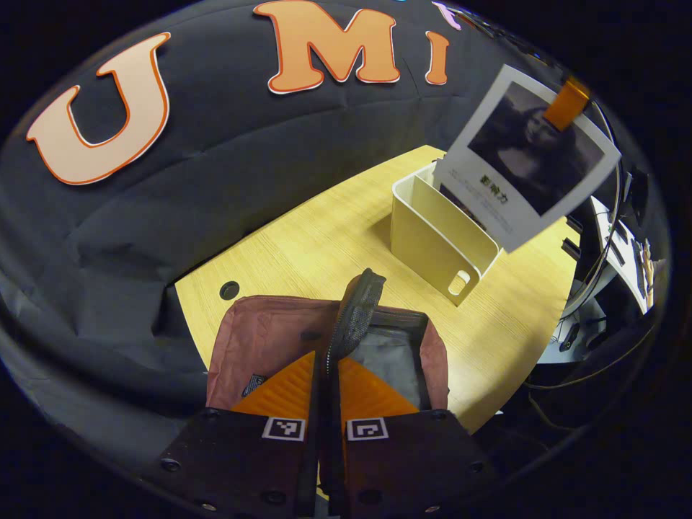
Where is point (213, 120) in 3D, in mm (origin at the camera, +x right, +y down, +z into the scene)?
(-219, -279, 281)

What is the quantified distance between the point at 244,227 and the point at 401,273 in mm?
420

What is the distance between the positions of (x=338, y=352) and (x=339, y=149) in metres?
0.589

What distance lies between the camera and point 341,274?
518mm

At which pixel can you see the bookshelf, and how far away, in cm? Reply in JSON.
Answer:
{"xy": [436, 235], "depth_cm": 37.9}

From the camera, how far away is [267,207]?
1.857 ft

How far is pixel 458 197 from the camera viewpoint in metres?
0.416

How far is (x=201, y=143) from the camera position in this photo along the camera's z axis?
0.991 feet

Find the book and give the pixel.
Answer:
[527, 158]

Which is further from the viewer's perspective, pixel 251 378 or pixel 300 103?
pixel 300 103

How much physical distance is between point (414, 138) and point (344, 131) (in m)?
0.393

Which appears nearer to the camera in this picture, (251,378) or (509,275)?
(251,378)

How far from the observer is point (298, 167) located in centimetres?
52.1

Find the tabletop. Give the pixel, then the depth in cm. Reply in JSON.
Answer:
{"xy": [321, 245], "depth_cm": 57.6}

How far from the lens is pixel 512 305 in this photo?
43.1 cm

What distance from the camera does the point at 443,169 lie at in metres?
0.409

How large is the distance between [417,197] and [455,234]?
0.121m

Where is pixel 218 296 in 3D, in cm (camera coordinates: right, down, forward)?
(-31.2, 10.4, 49.6)

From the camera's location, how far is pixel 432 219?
1.569ft

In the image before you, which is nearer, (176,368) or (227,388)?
(227,388)
